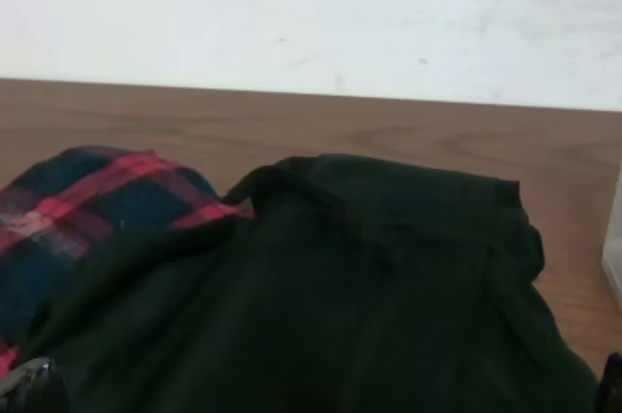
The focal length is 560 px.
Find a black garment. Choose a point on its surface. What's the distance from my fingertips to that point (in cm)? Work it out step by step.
Where the fingertips would meet: at (315, 385), depth ≈ 9.5 cm
Black garment: at (305, 350), depth ≈ 25.9 cm
Ahead = object depth - fingertip depth = 25.9 - 9.5 = 16.4 cm
Right of the fingertips ≈ -0.7 cm
Down from the fingertips ≈ 4.2 cm
Total distance = √(ahead² + right² + down²) = √(16.4² + (-0.7)² + 4.2²) = 16.9 cm
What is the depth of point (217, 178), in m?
0.466
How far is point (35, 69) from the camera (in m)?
0.638
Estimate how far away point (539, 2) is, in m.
0.535
